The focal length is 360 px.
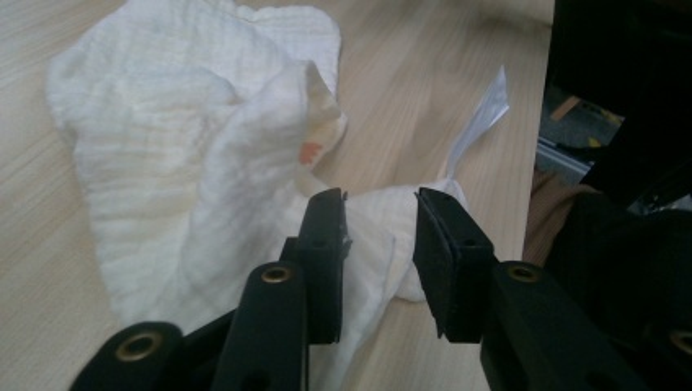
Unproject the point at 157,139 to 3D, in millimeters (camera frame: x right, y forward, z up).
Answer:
(-86, 161, 26)

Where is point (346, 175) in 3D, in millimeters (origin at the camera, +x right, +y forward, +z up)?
(0, 186, 11)

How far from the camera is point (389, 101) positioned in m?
0.23

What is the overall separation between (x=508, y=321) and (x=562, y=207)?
0.919ft

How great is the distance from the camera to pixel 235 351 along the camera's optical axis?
0.168 feet

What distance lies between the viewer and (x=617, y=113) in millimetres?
1368

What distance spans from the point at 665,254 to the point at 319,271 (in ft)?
0.86

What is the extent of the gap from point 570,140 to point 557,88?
21.0 cm

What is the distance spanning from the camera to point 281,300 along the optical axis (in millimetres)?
62

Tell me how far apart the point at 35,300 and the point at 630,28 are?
1.512 ft

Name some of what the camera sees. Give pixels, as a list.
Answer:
- cloth (196,153)

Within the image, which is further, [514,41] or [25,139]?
[514,41]

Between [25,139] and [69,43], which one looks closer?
[25,139]

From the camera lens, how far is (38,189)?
14.6 centimetres

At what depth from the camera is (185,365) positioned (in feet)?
0.18

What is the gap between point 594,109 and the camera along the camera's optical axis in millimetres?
1535

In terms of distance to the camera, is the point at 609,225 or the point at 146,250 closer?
the point at 146,250

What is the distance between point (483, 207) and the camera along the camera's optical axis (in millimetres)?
196
